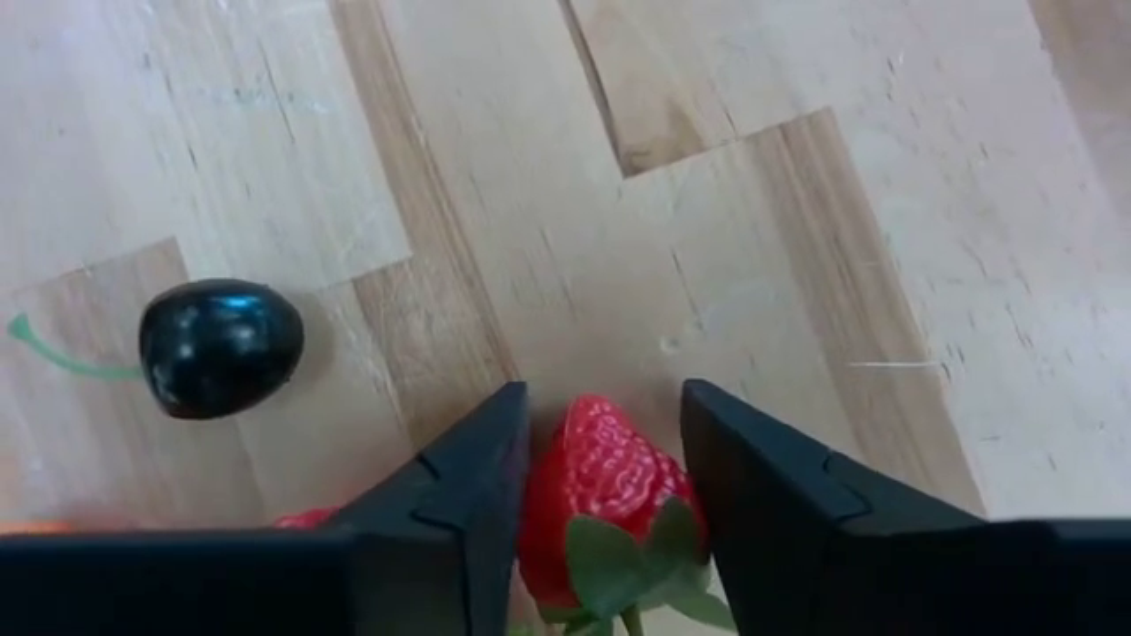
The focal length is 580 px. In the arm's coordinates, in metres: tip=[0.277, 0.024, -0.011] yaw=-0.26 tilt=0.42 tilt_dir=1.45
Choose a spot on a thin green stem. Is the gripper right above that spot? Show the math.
Thin green stem: at (85, 368)
Where the gripper would land: (618, 415)
Offset right in the image: about -0.105 m
Offset up in the image: about 0.008 m
Image right, in the arm's axes = (cos(yaw), sin(yaw)) = (cos(-0.26), sin(-0.26)) = (0.966, -0.257)
Image up, in the arm's axes = (-sin(yaw), cos(yaw)) = (0.257, 0.966)
Move = offset right * image right + offset up * image up = -0.105 * (0.966, -0.257) + 0.008 * (0.257, 0.966) = (-0.099, 0.035) m
New position = tip + move = (0.277, 0.024) + (-0.099, 0.035) = (0.178, 0.059) m
Length of the move = sqrt((-0.099)^2 + 0.035^2) = 0.105 m
Lined up (within 0.02 m)? 0.105 >= 0.02, so no
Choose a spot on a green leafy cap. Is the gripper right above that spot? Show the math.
Green leafy cap: at (607, 566)
Where the gripper would land: (618, 415)
Offset right in the image: about -0.003 m
Offset up in the image: about -0.021 m
Image right, in the arm's axes = (cos(yaw), sin(yaw)) = (cos(-0.26), sin(-0.26)) = (0.966, -0.257)
Image up, in the arm's axes = (-sin(yaw), cos(yaw)) = (0.257, 0.966)
Move = offset right * image right + offset up * image up = -0.003 * (0.966, -0.257) + (-0.021) * (0.257, 0.966) = (-0.008, -0.020) m
New position = tip + move = (0.277, 0.024) + (-0.008, -0.020) = (0.269, 0.004) m
Length of the move = sqrt((-0.008)^2 + (-0.020)^2) = 0.022 m
Lined up (within 0.02 m)? 0.022 >= 0.02, so no
